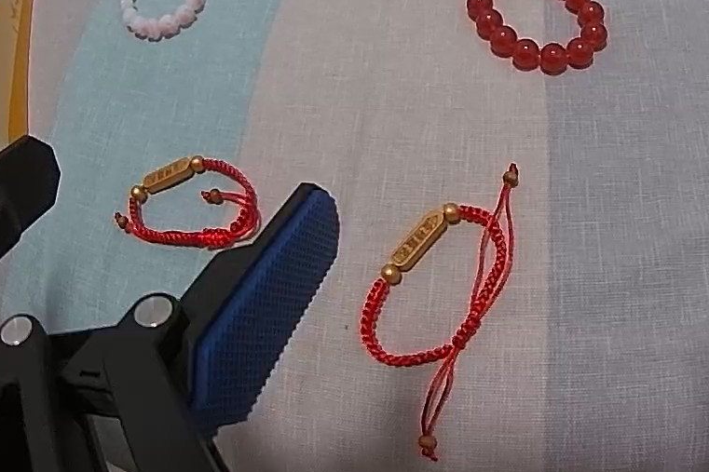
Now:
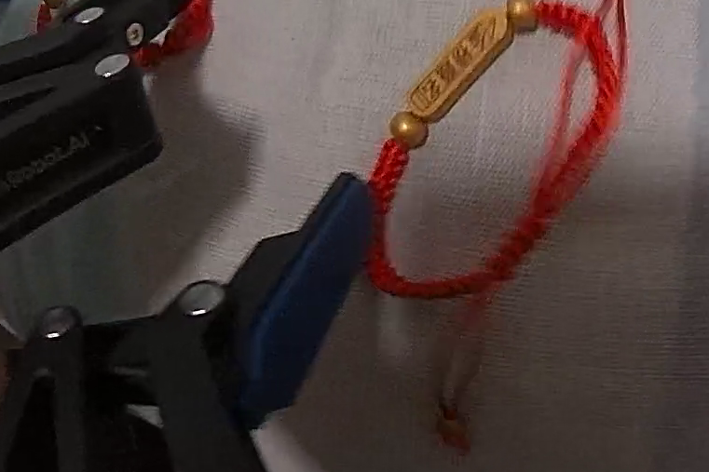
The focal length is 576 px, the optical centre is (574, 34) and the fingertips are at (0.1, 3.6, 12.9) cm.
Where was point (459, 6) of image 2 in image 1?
[417, 210]
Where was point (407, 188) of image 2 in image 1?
[390, 307]
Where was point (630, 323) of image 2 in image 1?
[523, 373]
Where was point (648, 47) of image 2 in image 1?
[523, 228]
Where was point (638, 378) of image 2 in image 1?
[530, 402]
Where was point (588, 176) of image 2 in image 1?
[495, 298]
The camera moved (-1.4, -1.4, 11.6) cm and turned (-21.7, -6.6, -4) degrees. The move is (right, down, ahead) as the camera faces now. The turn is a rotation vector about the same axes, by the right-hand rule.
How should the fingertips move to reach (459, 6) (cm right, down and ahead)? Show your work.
Same point in image 1: (417, 210)
Lens distortion: too large to triangulate
Estimated depth ≈ 13.9 cm
Right of the camera = (x - centre x) * depth / focal length = (459 - 574) * 13.9 / 576 = -2.8 cm
Down from the camera = (y - centre y) * depth / focal length = (6 - 34) * 13.9 / 576 = -0.7 cm
From the fingertips = (right, down, depth) - fingertips = (-2.8, -0.7, 13.9) - (0.1, 3.6, 12.9) = (-2.9, -4.3, 1.0) cm
Between the fingers? no
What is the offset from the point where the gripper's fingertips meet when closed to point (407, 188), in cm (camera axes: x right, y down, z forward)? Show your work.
Same point in image 1: (390, 307)
Lens distortion: too large to triangulate
Estimated depth ≈ 12.5 cm
Right of the camera ≈ -3.8 cm
Down from the camera ≈ 3.5 cm
From the fingertips = (right, down, depth) - fingertips = (-3.8, 3.5, 12.5) - (0.1, 3.6, 12.9) = (-3.9, -0.1, -0.4) cm
Between the fingers? maybe
